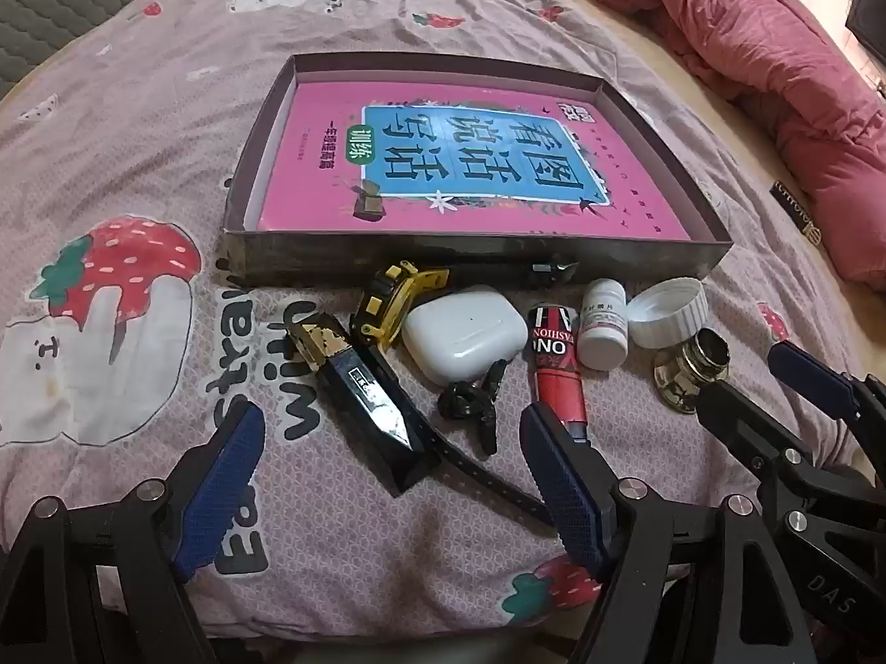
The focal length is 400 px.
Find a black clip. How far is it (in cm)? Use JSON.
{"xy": [471, 404], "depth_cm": 16.5}
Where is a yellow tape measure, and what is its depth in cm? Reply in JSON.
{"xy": [393, 300], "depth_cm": 17.2}
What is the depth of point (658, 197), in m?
0.26
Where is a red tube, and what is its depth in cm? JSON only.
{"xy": [556, 368], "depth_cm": 17.9}
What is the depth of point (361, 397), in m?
0.16
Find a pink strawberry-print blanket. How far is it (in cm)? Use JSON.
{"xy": [108, 179], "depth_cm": 23.1}
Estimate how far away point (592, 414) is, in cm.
17.1
